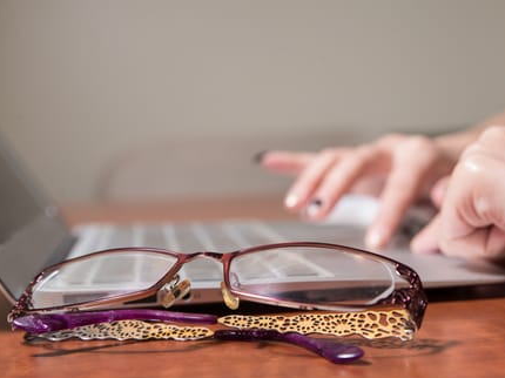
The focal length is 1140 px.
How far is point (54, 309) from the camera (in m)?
0.375
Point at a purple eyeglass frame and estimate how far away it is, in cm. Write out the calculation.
Pixel: (396, 298)
Edge pixels: (29, 284), (421, 281)
Apparent span = sqrt((421 - 29)**2 + (284 - 281)**2) = 392 px
Actual span ~ 12.6 cm
Depth = focal length * actual span / apparent span = 1140 * 12.6 / 392 = 36.6 cm
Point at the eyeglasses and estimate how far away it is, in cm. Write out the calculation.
Pixel: (244, 281)
Edge pixels: (19, 298), (424, 295)
Apparent span = sqrt((424 - 19)**2 + (298 - 295)**2) = 405 px
Actual span ~ 13.6 cm
Depth = focal length * actual span / apparent span = 1140 * 13.6 / 405 = 38.3 cm
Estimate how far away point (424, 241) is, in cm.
47.4
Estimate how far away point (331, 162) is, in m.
0.543
